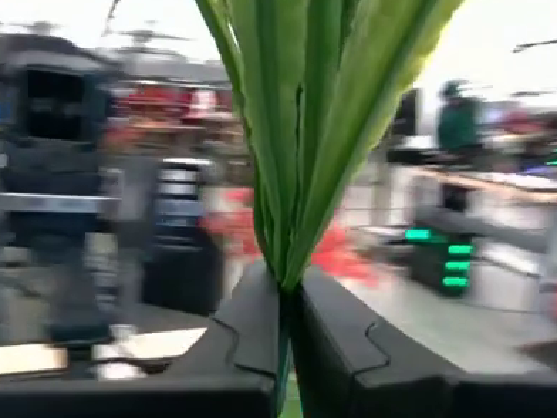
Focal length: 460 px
farther item, the surface at [459, 336] vs the surface at [519, 304]: surface at [519, 304]
green flower stem pixel: [296, 127]
